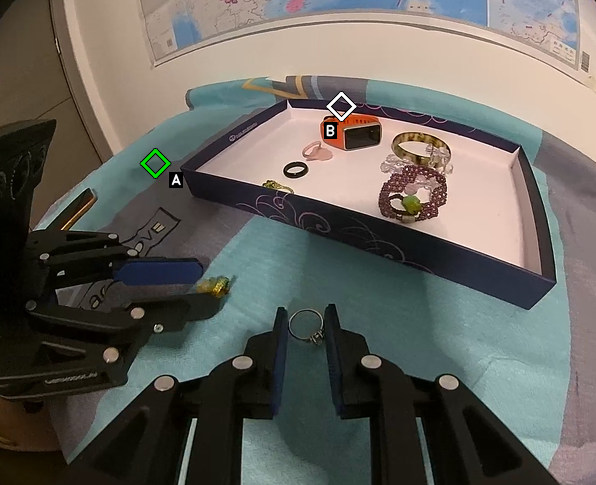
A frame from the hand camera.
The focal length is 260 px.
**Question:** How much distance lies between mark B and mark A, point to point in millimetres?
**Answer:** 260 mm

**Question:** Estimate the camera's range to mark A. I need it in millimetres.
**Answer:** 307 mm

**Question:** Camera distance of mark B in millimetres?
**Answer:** 276 mm

